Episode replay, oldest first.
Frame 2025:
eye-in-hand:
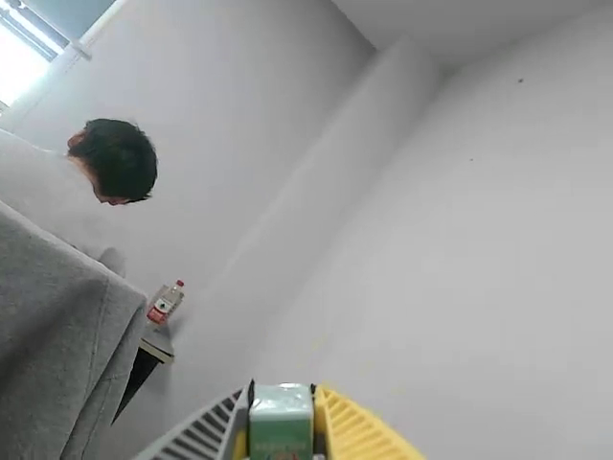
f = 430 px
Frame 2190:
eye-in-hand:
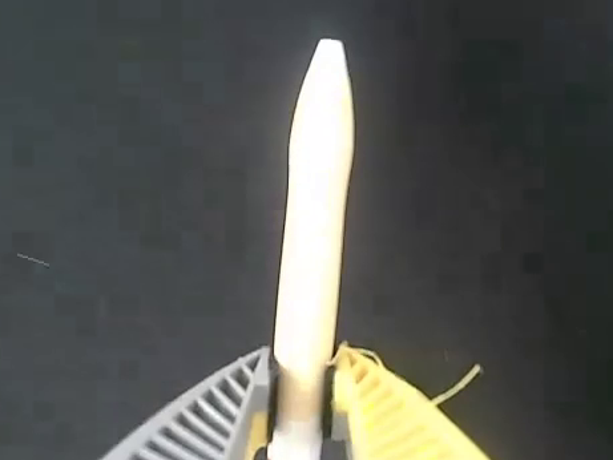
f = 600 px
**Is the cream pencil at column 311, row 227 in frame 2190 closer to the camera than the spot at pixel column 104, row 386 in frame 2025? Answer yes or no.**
yes

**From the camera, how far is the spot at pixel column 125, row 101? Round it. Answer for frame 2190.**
10 inches

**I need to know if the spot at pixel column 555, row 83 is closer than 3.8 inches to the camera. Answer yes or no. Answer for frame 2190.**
no

